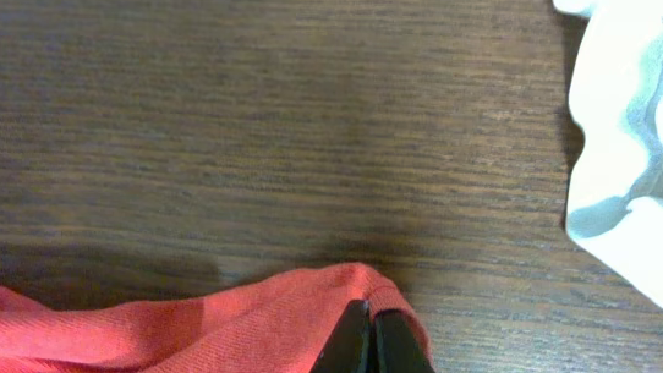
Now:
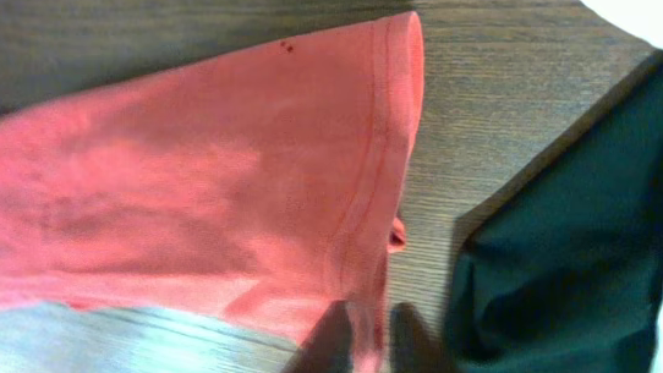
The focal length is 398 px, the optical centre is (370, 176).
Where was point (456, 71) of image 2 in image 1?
[472, 355]
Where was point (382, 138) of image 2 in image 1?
out of view
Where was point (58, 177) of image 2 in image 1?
out of view
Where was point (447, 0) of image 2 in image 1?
[459, 262]
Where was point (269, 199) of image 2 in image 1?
out of view
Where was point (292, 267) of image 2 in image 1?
out of view
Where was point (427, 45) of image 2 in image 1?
[432, 317]
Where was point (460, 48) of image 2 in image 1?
[477, 324]
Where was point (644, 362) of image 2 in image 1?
out of view
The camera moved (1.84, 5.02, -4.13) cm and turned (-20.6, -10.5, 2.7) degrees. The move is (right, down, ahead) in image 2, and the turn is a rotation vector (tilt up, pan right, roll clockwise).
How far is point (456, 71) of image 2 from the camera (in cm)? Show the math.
Match in image 1: (472, 355)
Lens distortion: small
Corrected for the turn = (472, 355) rotated by (20.6, 10.5, -2.7) degrees = (547, 200)
Parallax in y = 200 - 71 = 129 px
Pixels from centre = 200 - 176 = 24 px
Depth = (focal length * move down - pixels from centre * move ahead) / parallax = (398 * 5.02 - 24 * (-4.13)) / 129 = (1997.96 - (-99.12)) / 129 = 2097.08 / 129 = 16.3 cm
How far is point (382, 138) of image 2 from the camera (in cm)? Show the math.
Match in image 1: out of view, so can't triangulate
Depth ≈ 16.9 cm
